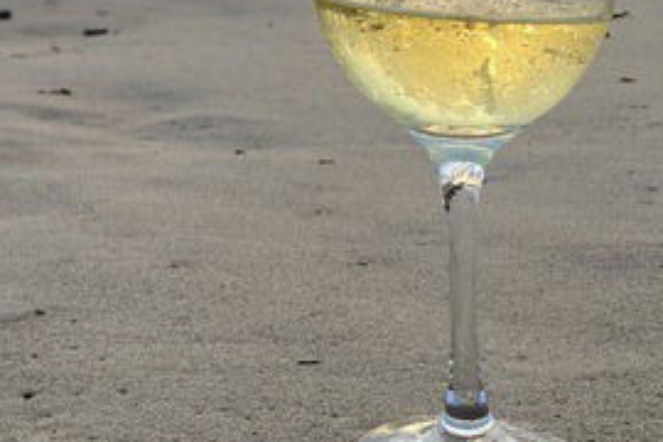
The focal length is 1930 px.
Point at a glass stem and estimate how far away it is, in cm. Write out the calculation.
Pixel: (462, 300)
Opposite edges: (460, 160), (467, 435)
Span in pixels = √((467 - 460)² + (435 - 160)²) = 275 px
Actual span ≈ 7.4 cm
Depth = focal length × actual span / span in pixels = 1930 × 7.4 / 275 = 51.9 cm
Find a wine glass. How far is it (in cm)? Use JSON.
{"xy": [465, 38], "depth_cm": 49.1}
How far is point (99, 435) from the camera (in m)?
0.55
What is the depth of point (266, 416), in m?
0.56
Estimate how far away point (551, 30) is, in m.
0.49
